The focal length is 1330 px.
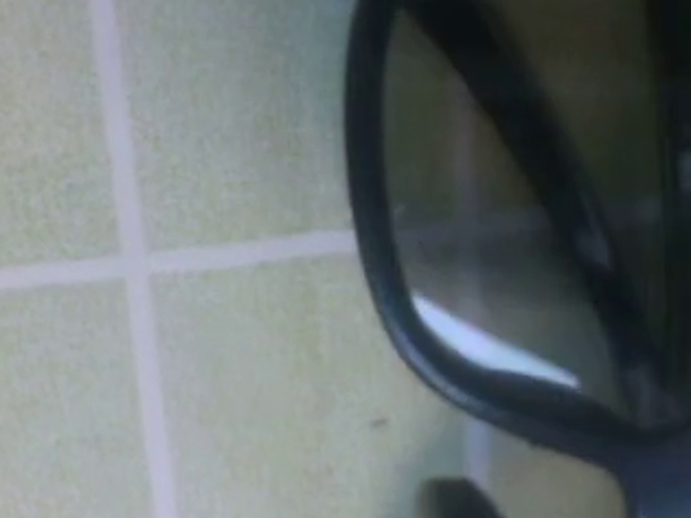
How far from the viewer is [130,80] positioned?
0.155 metres

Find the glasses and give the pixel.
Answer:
(573,161)

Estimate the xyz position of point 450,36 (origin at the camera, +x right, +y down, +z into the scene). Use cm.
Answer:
(1.2, -2.5, 15.6)

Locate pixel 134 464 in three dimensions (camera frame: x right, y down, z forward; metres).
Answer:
(-0.027, 0.026, 0.167)

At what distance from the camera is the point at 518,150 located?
0.161 metres

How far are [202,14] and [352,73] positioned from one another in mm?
19

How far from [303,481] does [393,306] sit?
2.7 cm

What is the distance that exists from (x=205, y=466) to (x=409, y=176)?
45 mm

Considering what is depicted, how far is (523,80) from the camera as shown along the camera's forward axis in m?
0.159

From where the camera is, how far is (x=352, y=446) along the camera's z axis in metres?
0.170

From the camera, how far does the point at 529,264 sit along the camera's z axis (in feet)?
0.544

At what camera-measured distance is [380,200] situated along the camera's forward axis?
6.34 inches

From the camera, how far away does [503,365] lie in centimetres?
16.7

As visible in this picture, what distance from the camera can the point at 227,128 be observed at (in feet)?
0.517
